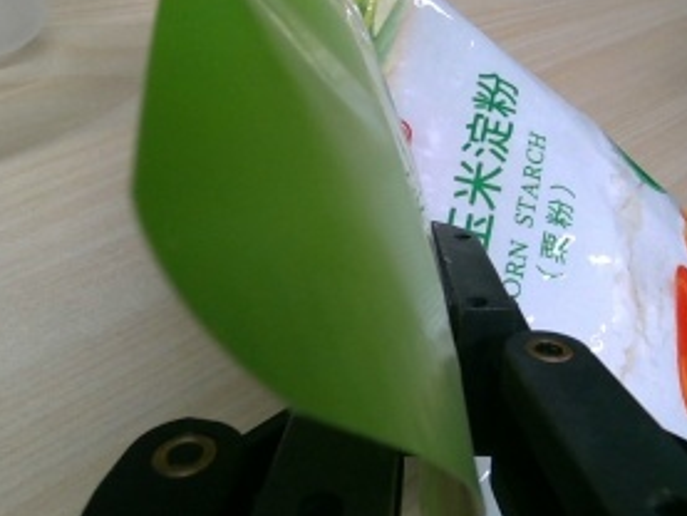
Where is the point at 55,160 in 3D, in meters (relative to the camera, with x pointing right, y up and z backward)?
(-0.085, 0.029, -0.168)

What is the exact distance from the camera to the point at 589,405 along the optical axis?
62 millimetres

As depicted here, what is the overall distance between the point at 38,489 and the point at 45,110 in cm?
11.1

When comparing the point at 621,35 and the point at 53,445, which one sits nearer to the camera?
the point at 53,445

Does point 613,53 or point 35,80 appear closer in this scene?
point 35,80

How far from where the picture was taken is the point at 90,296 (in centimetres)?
15.3

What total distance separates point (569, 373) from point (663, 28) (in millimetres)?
335

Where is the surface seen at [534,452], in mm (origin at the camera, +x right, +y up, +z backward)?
(23, -24, -63)

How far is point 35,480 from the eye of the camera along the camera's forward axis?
0.130m

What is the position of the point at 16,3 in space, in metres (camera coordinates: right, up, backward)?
(-0.097, 0.075, -0.169)

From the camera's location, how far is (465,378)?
0.082 m

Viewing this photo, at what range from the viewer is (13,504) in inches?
4.98

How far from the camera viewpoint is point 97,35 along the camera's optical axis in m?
0.193

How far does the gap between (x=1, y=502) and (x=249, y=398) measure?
2.32 inches

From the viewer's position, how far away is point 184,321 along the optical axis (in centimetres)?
15.6

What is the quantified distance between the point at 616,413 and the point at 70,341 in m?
0.134

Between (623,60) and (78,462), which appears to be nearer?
(78,462)

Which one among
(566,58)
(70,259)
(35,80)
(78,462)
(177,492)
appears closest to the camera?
(177,492)

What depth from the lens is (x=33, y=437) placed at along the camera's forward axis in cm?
13.3

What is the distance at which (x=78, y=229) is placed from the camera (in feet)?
0.526

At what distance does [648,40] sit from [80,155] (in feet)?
1.002

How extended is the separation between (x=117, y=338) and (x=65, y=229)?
36 mm

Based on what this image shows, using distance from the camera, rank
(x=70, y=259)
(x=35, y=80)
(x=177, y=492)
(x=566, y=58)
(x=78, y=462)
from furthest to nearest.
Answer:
(x=566, y=58) > (x=35, y=80) > (x=70, y=259) > (x=78, y=462) > (x=177, y=492)
